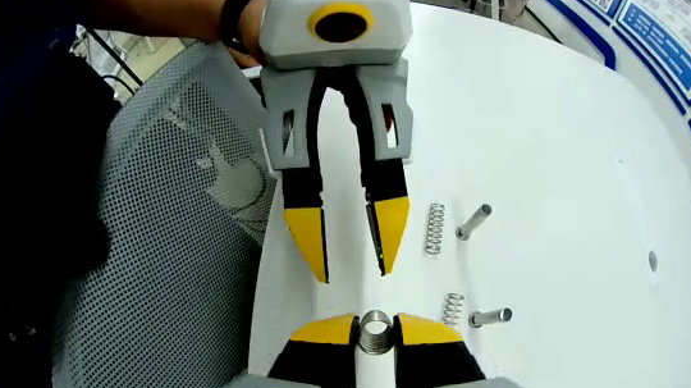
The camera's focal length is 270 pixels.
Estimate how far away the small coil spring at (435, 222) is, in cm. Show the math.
Physical span ≈ 5.2 cm
Endpoints: (431, 254), (438, 203)
Span in pixels = sqrt((438 - 431)^2 + (254 - 203)^2) = 51 px
Depth = focal length * physical span / span in pixels = 270 * 5.2 / 51 = 27.5 cm
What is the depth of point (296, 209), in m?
0.141
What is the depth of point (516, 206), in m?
0.293
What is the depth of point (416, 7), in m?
0.579
